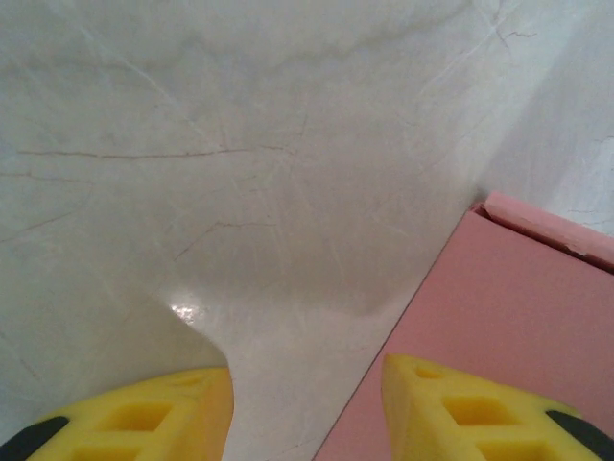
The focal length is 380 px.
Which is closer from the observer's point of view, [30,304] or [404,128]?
[30,304]

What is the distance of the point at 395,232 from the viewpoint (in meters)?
0.098

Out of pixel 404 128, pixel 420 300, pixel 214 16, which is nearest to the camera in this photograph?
pixel 214 16

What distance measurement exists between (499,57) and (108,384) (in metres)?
0.115

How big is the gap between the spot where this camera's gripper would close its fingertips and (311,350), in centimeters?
0.9

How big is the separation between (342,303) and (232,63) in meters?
0.063

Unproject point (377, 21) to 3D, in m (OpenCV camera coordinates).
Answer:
(0.015, -0.041, 0.072)

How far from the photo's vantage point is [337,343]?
10.4 centimetres

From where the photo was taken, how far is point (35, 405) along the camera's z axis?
71 mm

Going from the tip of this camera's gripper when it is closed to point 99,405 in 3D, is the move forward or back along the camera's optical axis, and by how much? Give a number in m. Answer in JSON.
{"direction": "back", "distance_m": 0.026}

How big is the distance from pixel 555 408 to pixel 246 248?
0.063m

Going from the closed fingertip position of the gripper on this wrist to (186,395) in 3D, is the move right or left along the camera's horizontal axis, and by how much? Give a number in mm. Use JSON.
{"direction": "left", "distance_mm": 22}

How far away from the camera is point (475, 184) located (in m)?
0.105

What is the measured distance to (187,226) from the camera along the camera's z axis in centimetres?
7.1

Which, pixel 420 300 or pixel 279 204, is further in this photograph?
pixel 420 300

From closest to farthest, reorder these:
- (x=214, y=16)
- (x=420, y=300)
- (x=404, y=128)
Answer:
(x=214, y=16) → (x=404, y=128) → (x=420, y=300)

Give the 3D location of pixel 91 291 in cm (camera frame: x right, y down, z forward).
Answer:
(-3.8, 1.1, 6.8)

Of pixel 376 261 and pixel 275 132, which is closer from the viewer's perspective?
pixel 275 132

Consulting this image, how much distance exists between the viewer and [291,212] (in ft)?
0.264

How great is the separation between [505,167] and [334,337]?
69 mm

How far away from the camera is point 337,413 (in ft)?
0.385

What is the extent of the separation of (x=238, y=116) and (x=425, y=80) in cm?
4.4

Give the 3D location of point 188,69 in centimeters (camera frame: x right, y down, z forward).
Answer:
(-1.8, -2.6, 6.1)

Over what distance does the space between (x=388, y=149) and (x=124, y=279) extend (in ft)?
0.202

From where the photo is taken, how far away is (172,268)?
73 millimetres

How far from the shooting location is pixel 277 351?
0.311ft

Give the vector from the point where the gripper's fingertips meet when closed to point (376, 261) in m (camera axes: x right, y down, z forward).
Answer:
(0.019, -0.027, 0.006)
